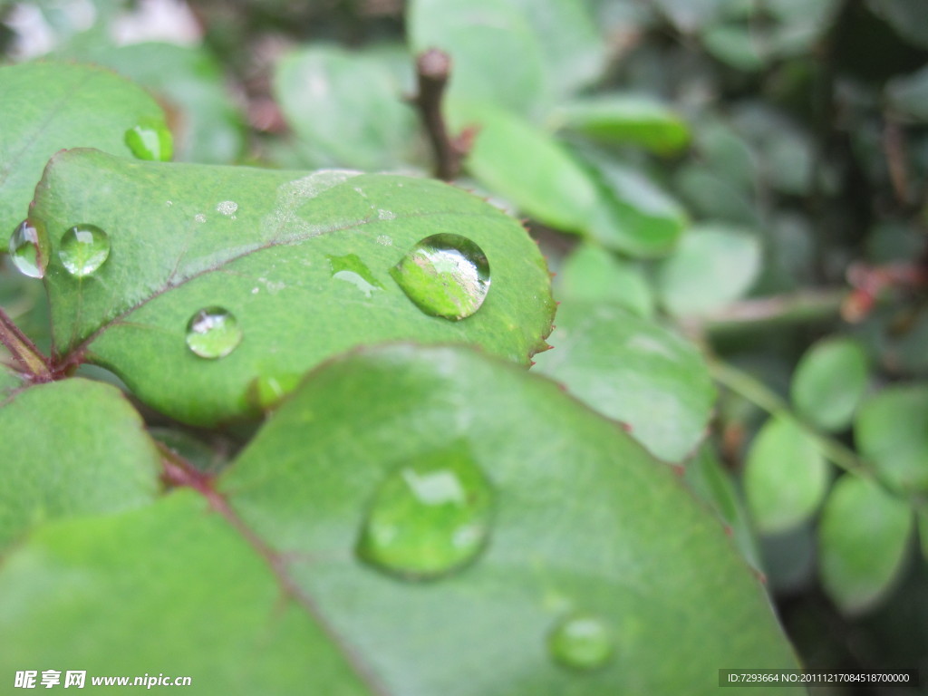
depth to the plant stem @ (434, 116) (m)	0.100
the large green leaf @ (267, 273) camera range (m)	0.060
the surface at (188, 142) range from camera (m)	0.121
